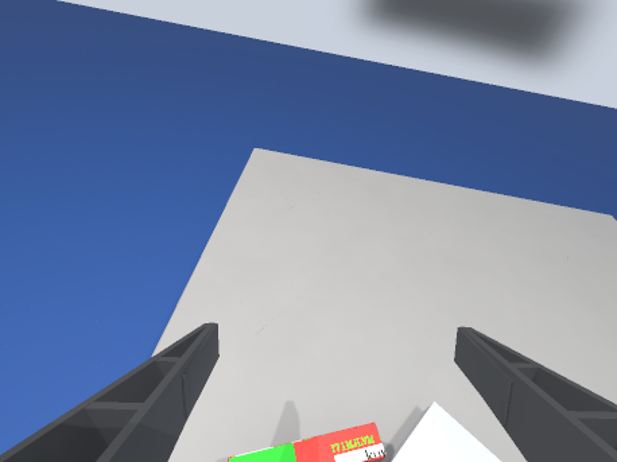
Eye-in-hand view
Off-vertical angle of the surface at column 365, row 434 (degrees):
90
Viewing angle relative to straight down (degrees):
49
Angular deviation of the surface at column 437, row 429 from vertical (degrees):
90
